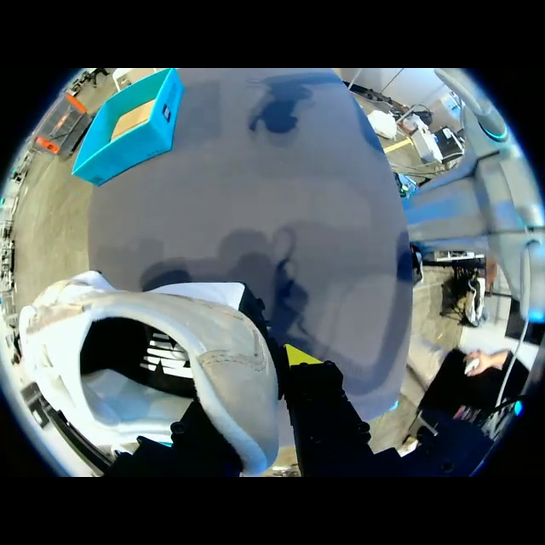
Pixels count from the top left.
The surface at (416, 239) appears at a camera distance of 0.664 meters.
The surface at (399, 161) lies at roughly 1.193 meters from the camera.
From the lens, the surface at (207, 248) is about 0.372 meters away.
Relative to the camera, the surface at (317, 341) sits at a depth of 0.408 meters.
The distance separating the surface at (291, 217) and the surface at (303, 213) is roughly 0.030 meters.
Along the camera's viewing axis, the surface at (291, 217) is 0.384 meters out.
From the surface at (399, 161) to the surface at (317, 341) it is 1.961 meters.
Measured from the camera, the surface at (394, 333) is 0.431 meters away.
